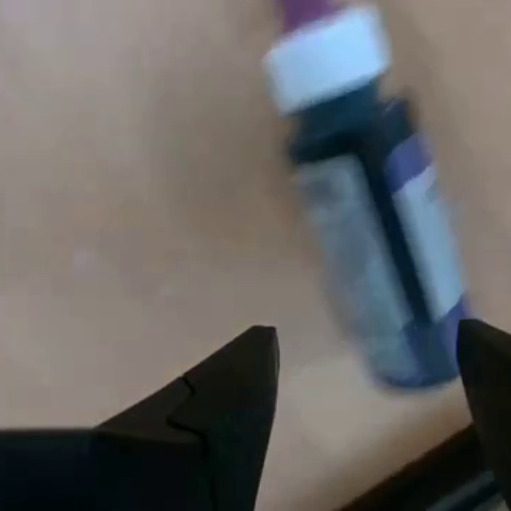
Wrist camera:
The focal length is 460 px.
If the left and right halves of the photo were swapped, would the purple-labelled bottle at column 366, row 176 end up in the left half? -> yes
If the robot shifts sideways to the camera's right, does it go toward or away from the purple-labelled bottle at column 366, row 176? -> toward
